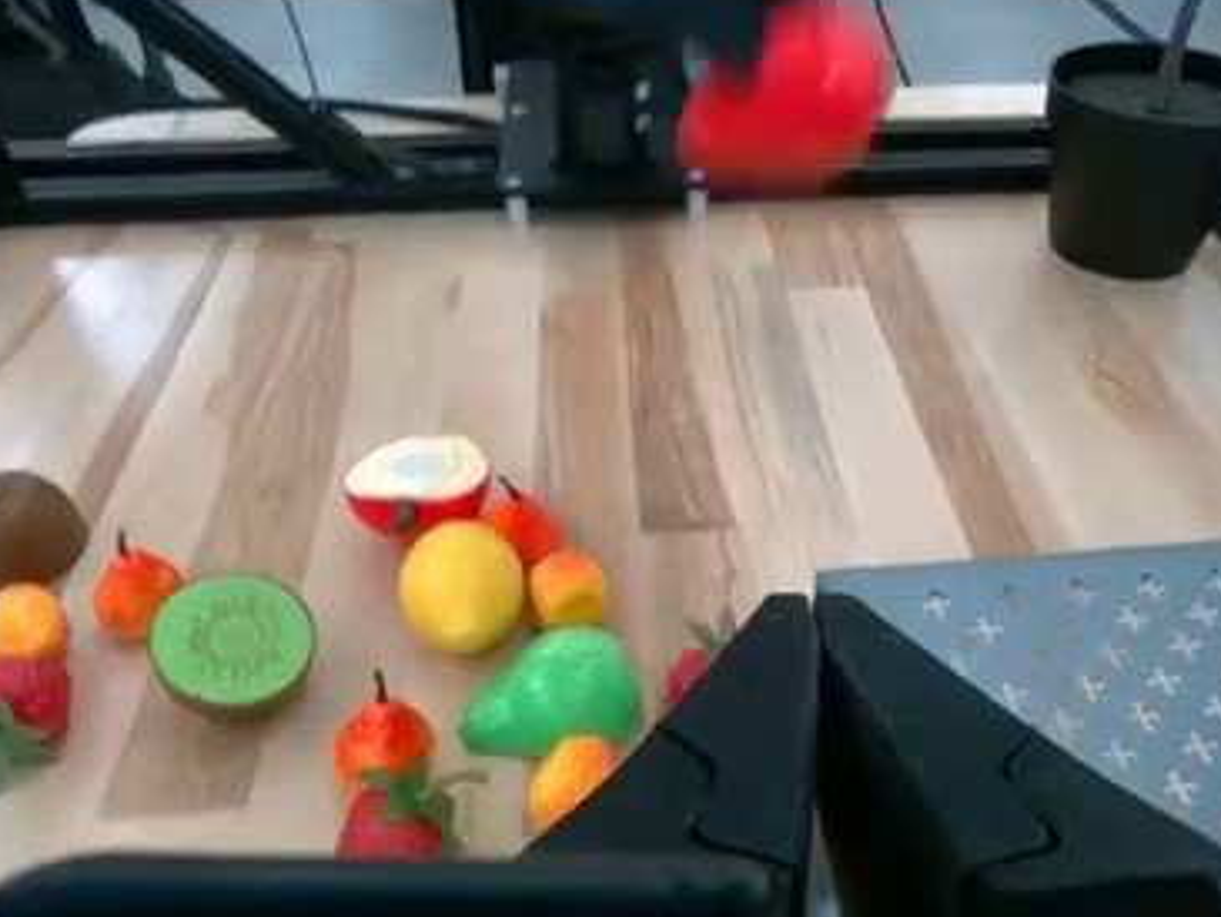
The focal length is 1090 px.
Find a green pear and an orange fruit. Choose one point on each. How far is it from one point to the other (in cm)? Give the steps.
Green pear: pixel (563, 694), depth ≈ 35.5 cm
Orange fruit: pixel (15, 620), depth ≈ 36.7 cm
Difference across the image ≈ 19.0 cm
Depth difference = 36.7 - 35.5 = 1.2 cm
Distance = √(difference across the image² + depth difference²) = √(19.0² + 1.2²) = 19.0 cm
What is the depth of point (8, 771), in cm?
34.3
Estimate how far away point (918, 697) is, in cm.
7.8
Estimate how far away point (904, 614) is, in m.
0.228
